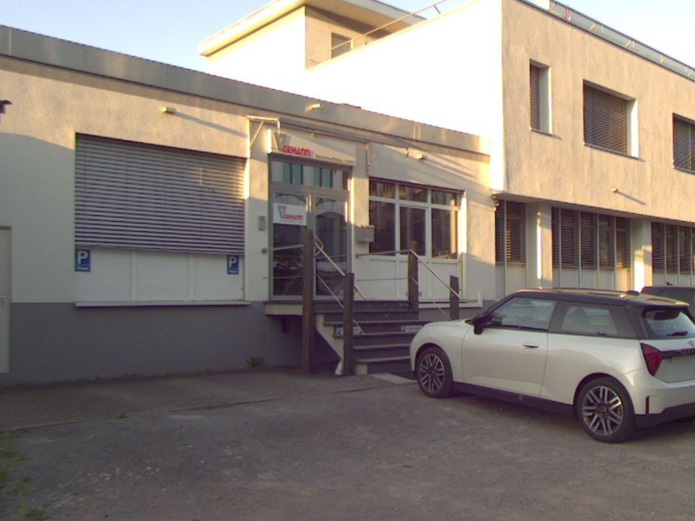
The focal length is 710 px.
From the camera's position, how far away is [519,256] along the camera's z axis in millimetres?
18612

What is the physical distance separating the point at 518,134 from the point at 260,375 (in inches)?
376

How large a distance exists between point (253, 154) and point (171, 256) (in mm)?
2317

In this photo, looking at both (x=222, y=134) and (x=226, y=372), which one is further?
(x=222, y=134)

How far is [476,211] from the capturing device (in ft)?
55.2

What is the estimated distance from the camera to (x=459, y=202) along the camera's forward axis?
16721mm

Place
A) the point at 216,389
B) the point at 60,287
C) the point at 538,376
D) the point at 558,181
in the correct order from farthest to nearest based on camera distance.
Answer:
1. the point at 558,181
2. the point at 60,287
3. the point at 216,389
4. the point at 538,376

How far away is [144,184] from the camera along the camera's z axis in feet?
39.2

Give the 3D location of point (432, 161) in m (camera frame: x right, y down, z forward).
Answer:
(1.92, -2.13, 15.96)

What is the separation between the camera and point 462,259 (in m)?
16.7

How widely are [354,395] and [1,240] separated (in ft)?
18.4

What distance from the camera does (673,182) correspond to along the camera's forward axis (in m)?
22.3

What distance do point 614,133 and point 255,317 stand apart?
524 inches

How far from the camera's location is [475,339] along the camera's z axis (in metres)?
8.41

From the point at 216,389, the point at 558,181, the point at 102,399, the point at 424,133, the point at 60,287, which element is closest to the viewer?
the point at 102,399

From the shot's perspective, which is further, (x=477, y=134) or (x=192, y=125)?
(x=477, y=134)

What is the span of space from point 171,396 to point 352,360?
3056 mm

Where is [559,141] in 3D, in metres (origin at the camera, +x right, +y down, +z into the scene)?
(5.59, -3.02, 18.41)

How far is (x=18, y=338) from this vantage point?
1058cm

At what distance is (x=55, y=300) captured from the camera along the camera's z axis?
10898 mm

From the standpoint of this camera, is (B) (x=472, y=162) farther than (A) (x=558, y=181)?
No

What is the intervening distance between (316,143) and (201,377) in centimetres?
510

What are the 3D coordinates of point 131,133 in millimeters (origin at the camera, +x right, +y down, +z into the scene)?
(-3412, -1950, 11738)
